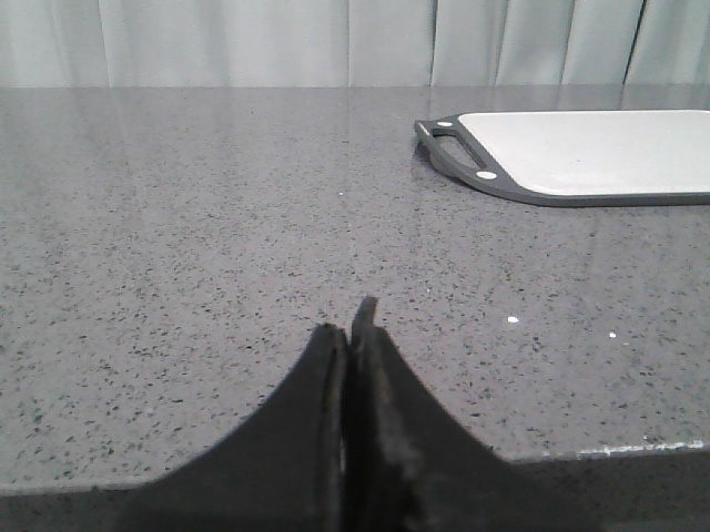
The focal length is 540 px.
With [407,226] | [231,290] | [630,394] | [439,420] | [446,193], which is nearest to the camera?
[439,420]

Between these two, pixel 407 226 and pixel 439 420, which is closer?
pixel 439 420

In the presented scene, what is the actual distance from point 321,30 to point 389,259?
19.64 inches

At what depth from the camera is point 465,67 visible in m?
0.750

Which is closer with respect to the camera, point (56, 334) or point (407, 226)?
point (56, 334)

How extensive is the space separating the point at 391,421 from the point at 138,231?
0.301m

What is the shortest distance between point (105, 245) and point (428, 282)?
190 millimetres

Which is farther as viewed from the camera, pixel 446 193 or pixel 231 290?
pixel 446 193

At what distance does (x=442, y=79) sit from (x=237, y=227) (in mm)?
502

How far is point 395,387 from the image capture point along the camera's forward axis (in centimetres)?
8.7

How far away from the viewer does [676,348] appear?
239 millimetres

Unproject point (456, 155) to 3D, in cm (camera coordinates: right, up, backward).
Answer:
(8.8, 7.5, -47.7)

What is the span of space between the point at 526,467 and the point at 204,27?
0.674m

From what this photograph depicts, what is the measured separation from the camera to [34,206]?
0.373 metres

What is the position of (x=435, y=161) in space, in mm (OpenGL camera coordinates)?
(67, 68, -459)

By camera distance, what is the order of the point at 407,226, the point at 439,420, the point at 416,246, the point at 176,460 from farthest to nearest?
1. the point at 407,226
2. the point at 416,246
3. the point at 176,460
4. the point at 439,420

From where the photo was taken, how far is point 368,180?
423 millimetres

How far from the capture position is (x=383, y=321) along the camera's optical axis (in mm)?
254

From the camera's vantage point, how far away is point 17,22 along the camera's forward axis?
676mm

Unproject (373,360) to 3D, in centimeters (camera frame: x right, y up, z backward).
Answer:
(0.3, -2.2, -9.8)

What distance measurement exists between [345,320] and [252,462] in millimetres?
193

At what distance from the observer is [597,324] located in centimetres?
25.5

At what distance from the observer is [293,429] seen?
72mm
